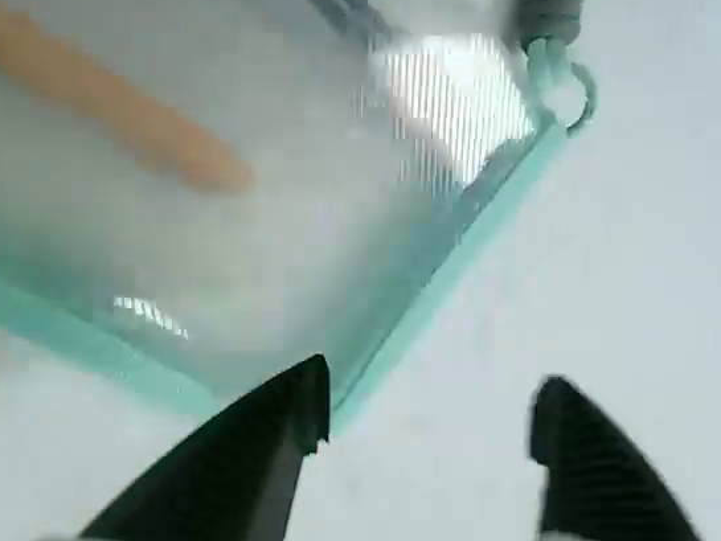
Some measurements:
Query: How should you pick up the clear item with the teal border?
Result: Pinch it gently by its edge
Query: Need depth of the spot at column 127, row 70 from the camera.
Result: 147 millimetres.
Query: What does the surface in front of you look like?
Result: Plain and white
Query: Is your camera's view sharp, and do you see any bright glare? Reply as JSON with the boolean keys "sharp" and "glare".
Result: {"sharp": false, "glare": true}
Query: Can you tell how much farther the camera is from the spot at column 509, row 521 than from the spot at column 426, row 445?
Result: 42 millimetres.
